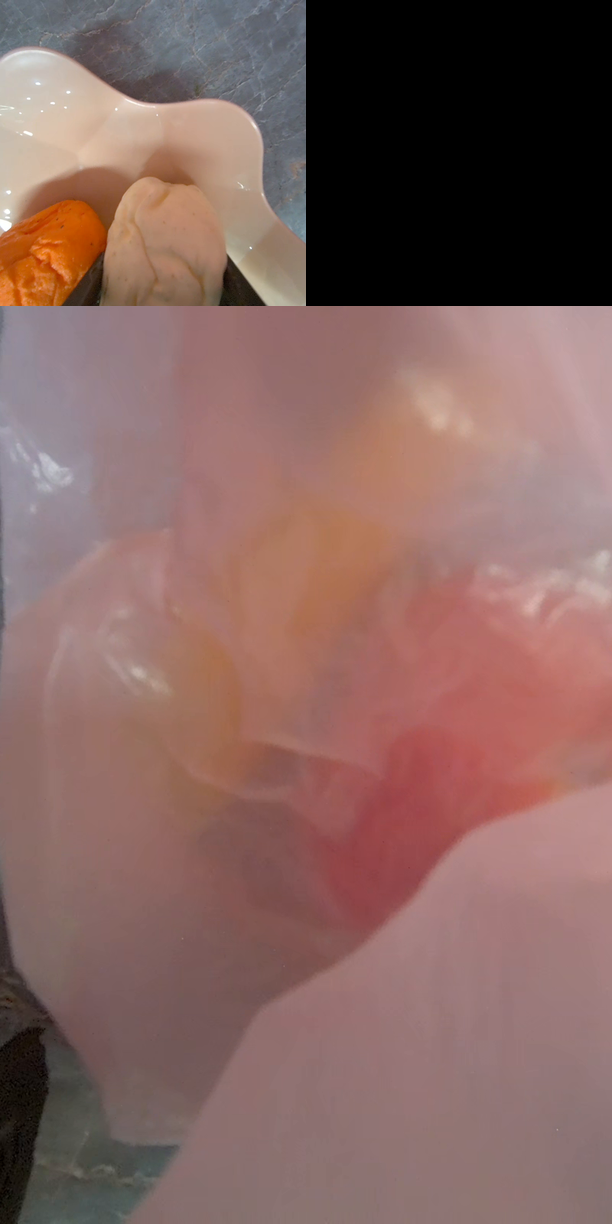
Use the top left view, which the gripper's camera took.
Operator: Please estimate the fingertips' distance from the small orange textured fruit at (36,262). (in cm)
Robot: 5.4
